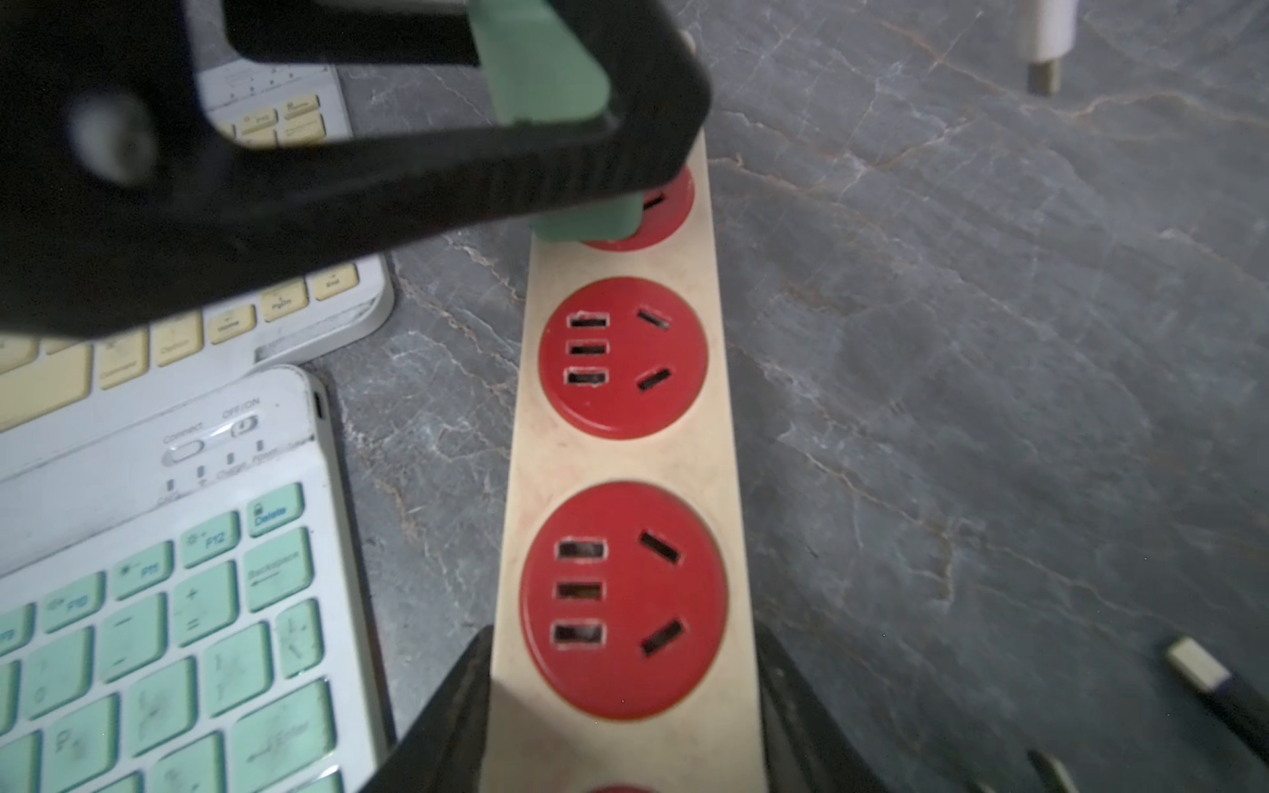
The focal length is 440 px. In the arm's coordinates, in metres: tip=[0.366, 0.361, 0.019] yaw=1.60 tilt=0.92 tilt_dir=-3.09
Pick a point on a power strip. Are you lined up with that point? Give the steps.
Power strip: at (619, 454)
Spot straight below the gripper: (624, 647)
Error right in the picture: about -0.001 m
Error up in the picture: about 0.033 m
Picture right, in the arm's axes = (cos(yaw), sin(yaw)) = (cos(1.60), sin(1.60)) = (-0.029, 1.000)
Picture up, in the arm's axes = (-sin(yaw), cos(yaw)) = (-1.000, -0.029)
Move = error right * picture right + error up * picture up = -0.001 * (-0.029, 1.000) + 0.033 * (-1.000, -0.029) = (-0.033, -0.002) m
New position = tip + move = (0.366, 0.361) + (-0.033, -0.002) = (0.333, 0.359) m
Length of the move = sqrt((-0.033)^2 + (-0.002)^2) = 0.033 m
Lined up (within 0.02 m)? 0.033 >= 0.02, so no
